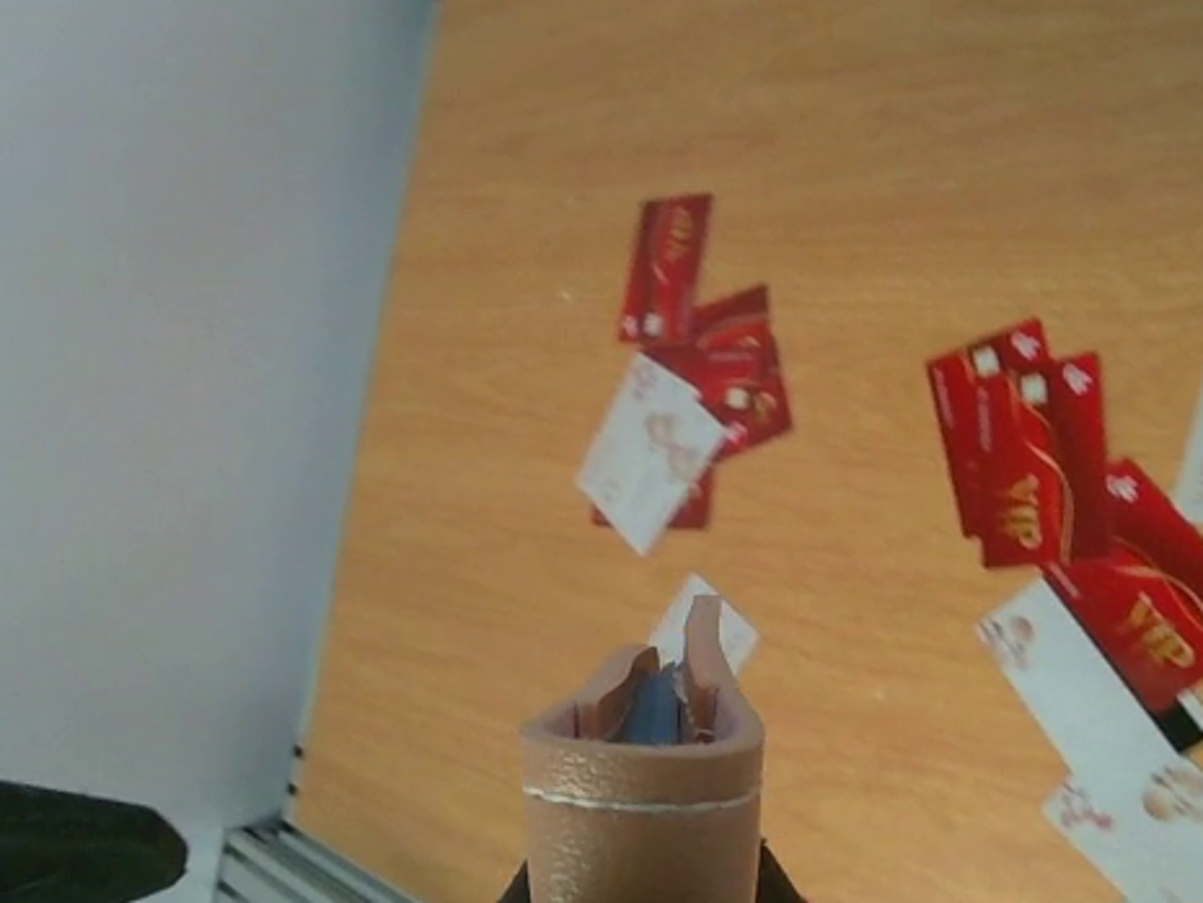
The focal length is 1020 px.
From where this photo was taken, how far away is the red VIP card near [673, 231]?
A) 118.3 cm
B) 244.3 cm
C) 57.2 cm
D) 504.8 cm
C) 57.2 cm
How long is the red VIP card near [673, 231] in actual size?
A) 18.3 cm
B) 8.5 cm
B) 8.5 cm
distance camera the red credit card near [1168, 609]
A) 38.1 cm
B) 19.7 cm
A) 38.1 cm
